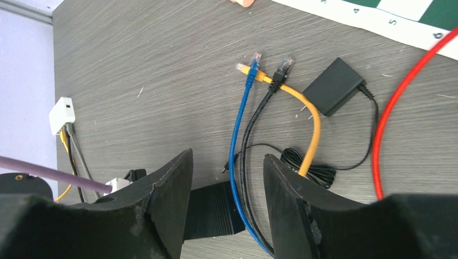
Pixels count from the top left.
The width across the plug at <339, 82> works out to 2 inches.
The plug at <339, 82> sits 9 inches from the camera.
